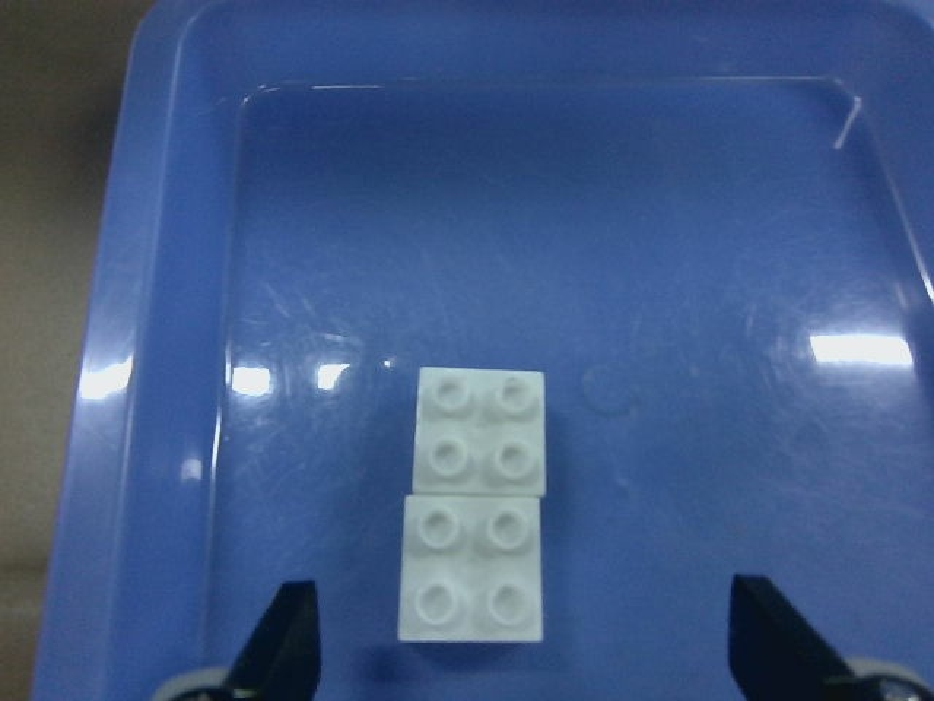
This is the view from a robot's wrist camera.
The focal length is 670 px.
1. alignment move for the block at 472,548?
Left 12 millimetres, then up 14 millimetres.
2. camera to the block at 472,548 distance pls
Around 155 millimetres.
